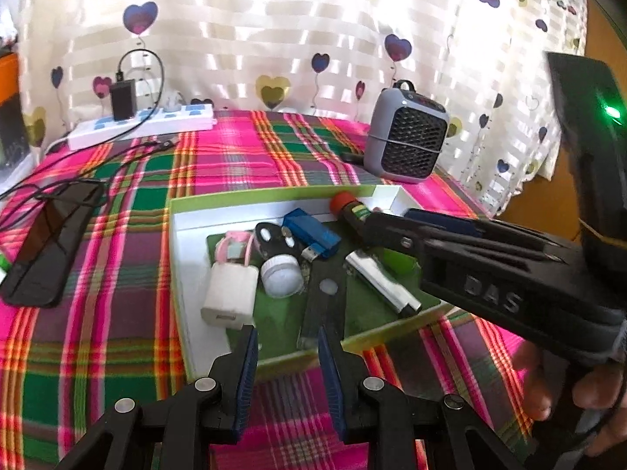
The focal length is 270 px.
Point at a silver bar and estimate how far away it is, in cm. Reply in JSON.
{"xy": [382, 280], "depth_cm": 20.8}
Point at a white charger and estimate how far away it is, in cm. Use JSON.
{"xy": [228, 296], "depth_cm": 16.3}
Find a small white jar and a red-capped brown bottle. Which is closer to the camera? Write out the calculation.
Small white jar: at (282, 274), depth: about 18.0 cm
Red-capped brown bottle: at (345, 207), depth: about 23.7 cm
Comparison: 18.0 < 23.7
Closer: small white jar
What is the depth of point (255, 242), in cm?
19.2
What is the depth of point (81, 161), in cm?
28.7
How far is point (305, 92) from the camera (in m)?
0.465
